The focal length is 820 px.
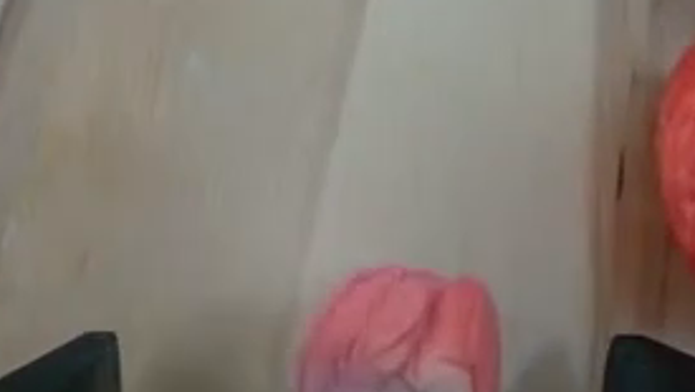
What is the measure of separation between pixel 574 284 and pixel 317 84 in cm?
4.9

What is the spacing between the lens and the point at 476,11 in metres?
0.134

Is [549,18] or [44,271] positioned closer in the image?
[44,271]

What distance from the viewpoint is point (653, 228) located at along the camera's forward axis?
12.9 cm

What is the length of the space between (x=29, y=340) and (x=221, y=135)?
0.133ft

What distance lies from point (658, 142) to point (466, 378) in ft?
0.149

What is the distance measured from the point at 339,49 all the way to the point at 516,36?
29mm

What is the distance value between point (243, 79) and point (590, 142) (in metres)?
0.055

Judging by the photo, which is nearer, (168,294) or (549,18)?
(168,294)

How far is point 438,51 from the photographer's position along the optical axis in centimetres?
13.1

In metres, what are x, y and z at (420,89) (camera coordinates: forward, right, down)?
(0.129, 0.011, -0.016)

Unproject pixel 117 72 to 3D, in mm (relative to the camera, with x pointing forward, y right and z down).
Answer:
(123, -35, -19)

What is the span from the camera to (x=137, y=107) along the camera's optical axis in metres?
0.122

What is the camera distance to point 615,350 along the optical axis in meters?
0.107

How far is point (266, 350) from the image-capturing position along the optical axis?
116 millimetres

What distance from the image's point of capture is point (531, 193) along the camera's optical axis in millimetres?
128

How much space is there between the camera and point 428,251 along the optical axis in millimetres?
123

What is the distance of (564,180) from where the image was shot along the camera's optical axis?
0.129 metres

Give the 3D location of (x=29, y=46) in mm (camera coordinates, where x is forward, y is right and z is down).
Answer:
(122, -48, -23)

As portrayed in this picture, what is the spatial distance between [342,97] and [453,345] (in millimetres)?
45
